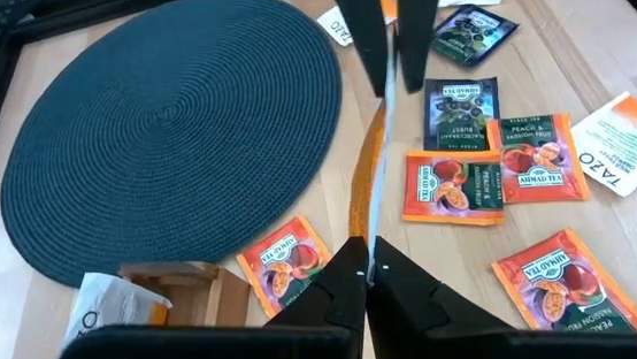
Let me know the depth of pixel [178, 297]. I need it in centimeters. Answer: About 29.4 centimeters from the camera.
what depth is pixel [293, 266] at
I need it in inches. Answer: 11.6 inches.
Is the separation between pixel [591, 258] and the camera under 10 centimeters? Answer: no
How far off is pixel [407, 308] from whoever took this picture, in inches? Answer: 2.5 inches or so.
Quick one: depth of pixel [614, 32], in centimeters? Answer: The depth is 33.9 centimeters.
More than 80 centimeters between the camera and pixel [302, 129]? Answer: no
